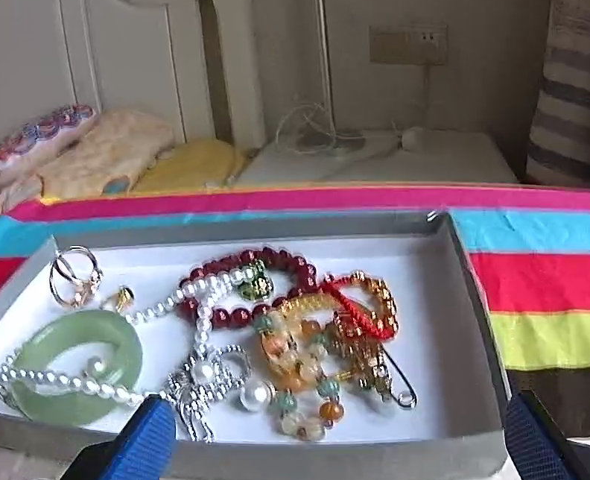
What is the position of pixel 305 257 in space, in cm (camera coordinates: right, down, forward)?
(0.6, 1.1, 29.7)

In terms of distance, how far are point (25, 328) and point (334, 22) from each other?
916 mm

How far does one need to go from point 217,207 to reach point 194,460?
0.264 meters

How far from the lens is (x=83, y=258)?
0.319 metres

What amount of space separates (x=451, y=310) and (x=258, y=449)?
133 millimetres

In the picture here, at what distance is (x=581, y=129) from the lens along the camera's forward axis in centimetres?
63.0

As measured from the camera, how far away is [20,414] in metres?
0.203

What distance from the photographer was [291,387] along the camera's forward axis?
0.196 meters

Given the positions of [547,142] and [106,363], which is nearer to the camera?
[106,363]

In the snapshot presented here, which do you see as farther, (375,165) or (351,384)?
(375,165)

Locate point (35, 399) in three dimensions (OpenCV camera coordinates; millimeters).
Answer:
(-129, 73, 189)

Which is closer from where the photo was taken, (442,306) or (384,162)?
(442,306)

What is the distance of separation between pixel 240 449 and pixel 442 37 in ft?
3.274

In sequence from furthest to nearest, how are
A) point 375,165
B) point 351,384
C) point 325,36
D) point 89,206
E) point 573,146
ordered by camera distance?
point 325,36 → point 375,165 → point 573,146 → point 89,206 → point 351,384

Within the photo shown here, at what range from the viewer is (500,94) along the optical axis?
0.951m

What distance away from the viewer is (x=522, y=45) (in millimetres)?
886

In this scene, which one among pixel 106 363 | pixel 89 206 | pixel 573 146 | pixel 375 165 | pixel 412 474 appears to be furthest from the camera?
pixel 375 165

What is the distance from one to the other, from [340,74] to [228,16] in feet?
0.956

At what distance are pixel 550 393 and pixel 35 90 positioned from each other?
138.5cm

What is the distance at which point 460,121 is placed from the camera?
1.000m

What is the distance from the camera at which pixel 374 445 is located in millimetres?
140

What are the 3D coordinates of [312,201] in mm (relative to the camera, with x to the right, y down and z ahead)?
(14, -32, 382)

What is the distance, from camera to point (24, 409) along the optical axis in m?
0.188
